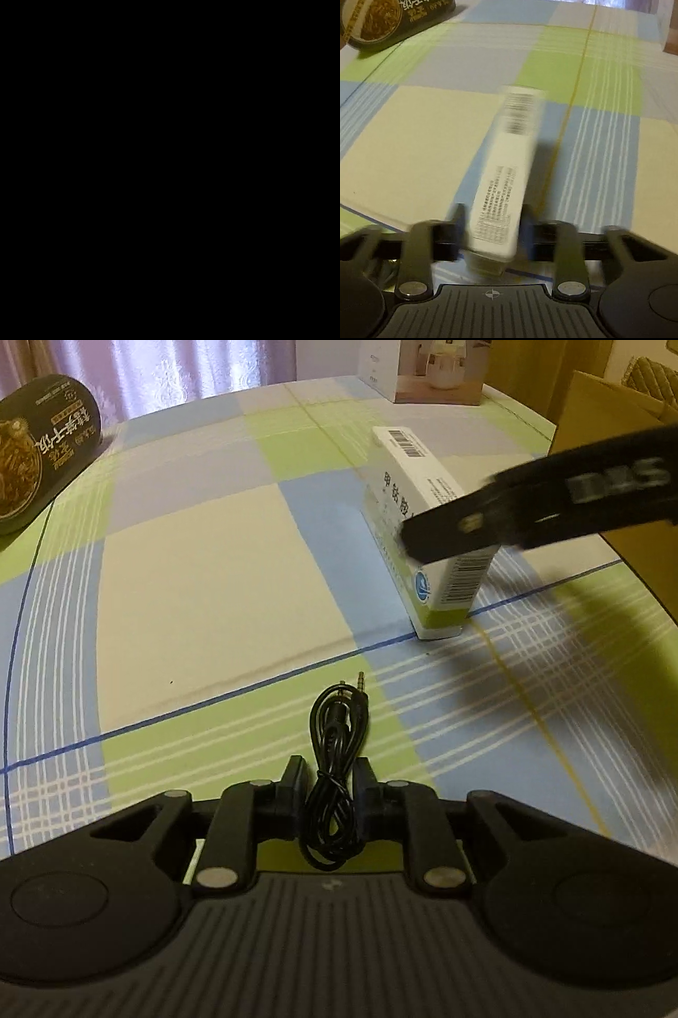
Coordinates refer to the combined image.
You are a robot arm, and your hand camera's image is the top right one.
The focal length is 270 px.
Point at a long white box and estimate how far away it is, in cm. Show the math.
Position in the image: (511, 170)
Edges: (483, 168), (528, 177)
Size in pixels = sqrt((528 - 483)^2 + (177 - 168)^2) = 46 px
Actual size ≈ 2.1 cm
Distance = focal length * actual size / size in pixels = 270 * 2.1 / 46 = 12.3 cm
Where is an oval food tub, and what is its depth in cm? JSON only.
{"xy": [395, 4], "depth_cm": 37.8}
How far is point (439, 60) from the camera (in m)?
0.36
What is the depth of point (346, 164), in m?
0.27
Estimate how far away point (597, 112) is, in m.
0.26
